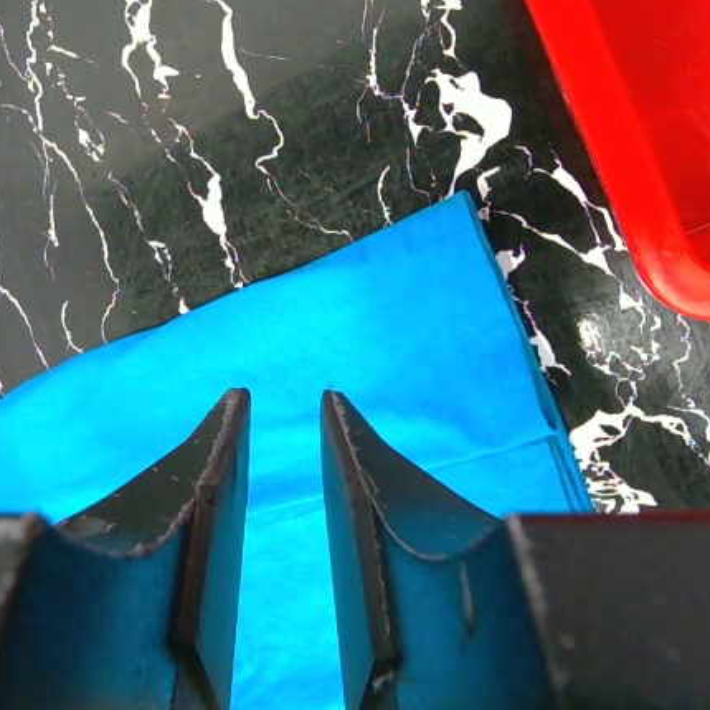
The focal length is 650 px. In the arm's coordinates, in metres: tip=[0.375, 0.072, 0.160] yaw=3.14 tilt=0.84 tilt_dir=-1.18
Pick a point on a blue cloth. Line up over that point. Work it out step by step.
Blue cloth: at (403, 322)
Spot straight below the gripper: (415, 331)
Gap right in the picture: about -0.005 m
Gap up in the picture: about 0.004 m
Picture right, in the arm's axes = (cos(yaw), sin(yaw)) = (cos(3.14), sin(3.14)) = (-1.000, 0.002)
Picture up, in the arm's axes = (-sin(yaw), cos(yaw)) = (-0.002, -1.000)
Move = gap right * picture right + gap up * picture up = -0.005 * (-1.000, 0.002) + 0.004 * (-0.002, -1.000) = (0.005, -0.004) m
Target = tip + move = (0.375, 0.072) + (0.005, -0.004) = (0.380, 0.068) m
Distance to move = sqrt(0.005^2 + (-0.004)^2) = 0.006 m
Lined up to begin with (within 0.02 m)? 0.006 < 0.02, so yes
